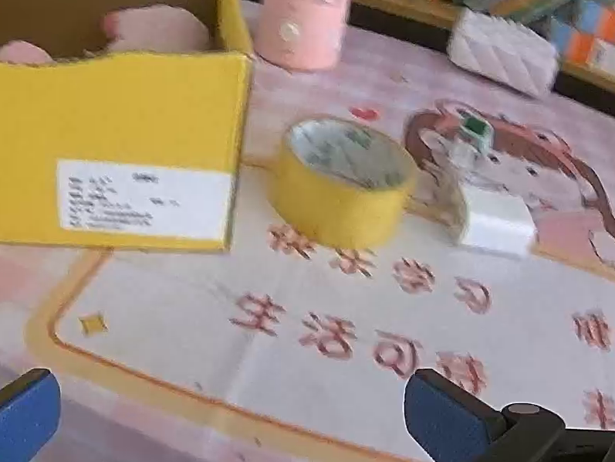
[request] If a person carried the white quilted purse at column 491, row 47 to the yellow tape roll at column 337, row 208, would they be moving it farther from the camera or closer to the camera?
[reply] Closer.
[request] State whether the white quilted purse lies to the right or left of the yellow tape roll as seen in the image.
[reply] Right.
[request] Is the yellow tape roll less wide than 20 cm? (Y/N)
[reply] Y.
